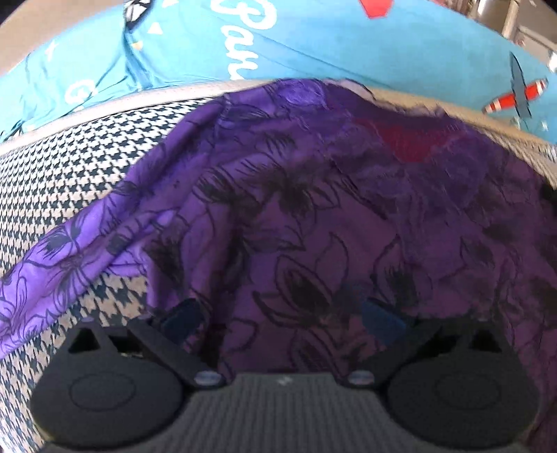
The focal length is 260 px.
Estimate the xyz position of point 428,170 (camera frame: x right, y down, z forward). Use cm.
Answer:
(14.5, -7.0, 22.6)

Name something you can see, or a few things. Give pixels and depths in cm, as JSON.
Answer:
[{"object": "houndstooth cover", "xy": [69, 181], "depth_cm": 23.2}]

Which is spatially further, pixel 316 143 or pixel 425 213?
pixel 316 143

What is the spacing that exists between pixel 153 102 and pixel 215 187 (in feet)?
0.74

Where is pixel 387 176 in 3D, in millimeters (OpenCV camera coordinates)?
(94, -58, 220)

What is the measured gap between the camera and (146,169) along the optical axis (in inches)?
8.17

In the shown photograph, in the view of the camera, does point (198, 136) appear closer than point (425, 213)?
No

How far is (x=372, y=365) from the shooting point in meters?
0.07

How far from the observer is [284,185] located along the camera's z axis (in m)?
0.21

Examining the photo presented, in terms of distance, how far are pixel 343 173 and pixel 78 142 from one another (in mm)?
364

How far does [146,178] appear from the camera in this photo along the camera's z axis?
0.670 feet

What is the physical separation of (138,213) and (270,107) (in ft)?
0.54

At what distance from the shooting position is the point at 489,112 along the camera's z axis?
0.30 m

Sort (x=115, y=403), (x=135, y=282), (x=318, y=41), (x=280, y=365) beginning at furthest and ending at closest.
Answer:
1. (x=318, y=41)
2. (x=135, y=282)
3. (x=280, y=365)
4. (x=115, y=403)

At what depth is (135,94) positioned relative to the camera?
29.4 centimetres

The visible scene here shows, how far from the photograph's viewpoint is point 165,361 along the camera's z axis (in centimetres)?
6.5

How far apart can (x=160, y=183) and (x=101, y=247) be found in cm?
7.7

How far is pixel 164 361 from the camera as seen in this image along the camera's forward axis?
0.212 feet
